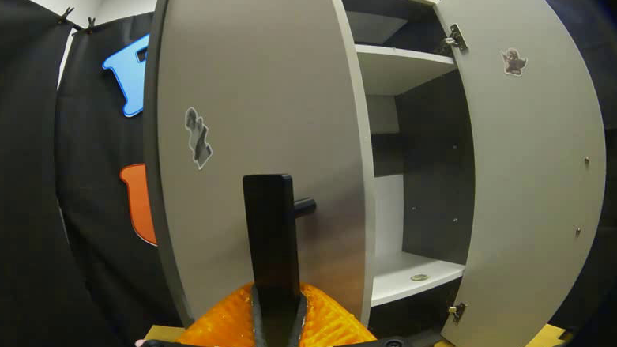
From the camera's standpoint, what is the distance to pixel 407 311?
56.8cm

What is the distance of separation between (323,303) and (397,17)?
1.914 feet

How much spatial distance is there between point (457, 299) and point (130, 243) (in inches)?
36.35

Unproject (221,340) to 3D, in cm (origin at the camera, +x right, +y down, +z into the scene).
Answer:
(-3.1, 7.4, 7.3)

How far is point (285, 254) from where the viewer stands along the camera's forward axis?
113 millimetres

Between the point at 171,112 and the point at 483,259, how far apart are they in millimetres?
521

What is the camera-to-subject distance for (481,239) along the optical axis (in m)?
0.347

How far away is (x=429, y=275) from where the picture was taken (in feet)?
1.360

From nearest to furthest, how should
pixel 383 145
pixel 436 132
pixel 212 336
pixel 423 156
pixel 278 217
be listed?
pixel 212 336 < pixel 278 217 < pixel 436 132 < pixel 423 156 < pixel 383 145

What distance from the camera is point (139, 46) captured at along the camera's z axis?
2.071ft

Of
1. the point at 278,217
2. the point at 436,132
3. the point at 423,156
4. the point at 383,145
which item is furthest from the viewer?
the point at 383,145

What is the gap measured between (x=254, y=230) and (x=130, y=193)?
2.479 ft

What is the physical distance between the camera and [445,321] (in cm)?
41.8

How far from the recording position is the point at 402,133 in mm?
616

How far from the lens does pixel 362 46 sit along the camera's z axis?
1.086 ft

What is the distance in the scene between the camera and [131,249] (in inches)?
25.56

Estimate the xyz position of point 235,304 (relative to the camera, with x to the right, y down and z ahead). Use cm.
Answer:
(-3.4, 7.3, 10.4)

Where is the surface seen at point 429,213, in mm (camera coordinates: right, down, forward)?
(283, 104, 534)

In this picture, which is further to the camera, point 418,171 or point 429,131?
point 418,171

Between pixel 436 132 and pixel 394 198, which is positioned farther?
pixel 394 198

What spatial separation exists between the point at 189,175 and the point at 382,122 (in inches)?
20.70

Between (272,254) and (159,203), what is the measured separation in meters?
0.208

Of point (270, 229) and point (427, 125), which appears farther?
point (427, 125)
